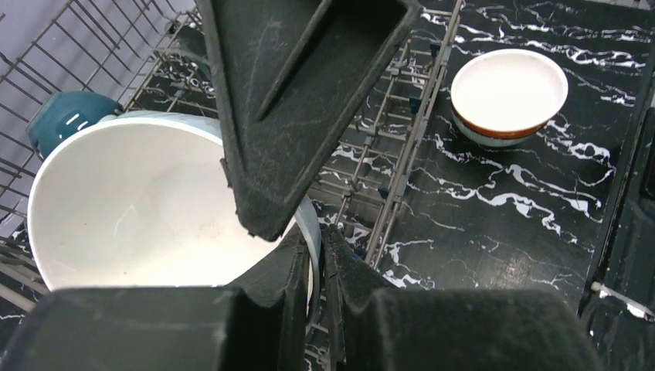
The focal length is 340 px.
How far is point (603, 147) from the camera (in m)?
0.409
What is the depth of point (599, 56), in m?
0.465
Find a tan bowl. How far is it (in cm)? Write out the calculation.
Location: (510, 85)
Edge pixels: (465, 134), (544, 56)
Size in pixels = sqrt((544 - 465)^2 + (134 - 56)^2) = 111 px
True size ≈ 12.3 cm
Depth = focal length * true size / size in pixels = 340 * 12.3 / 111 = 37.7 cm
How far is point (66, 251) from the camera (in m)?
0.143
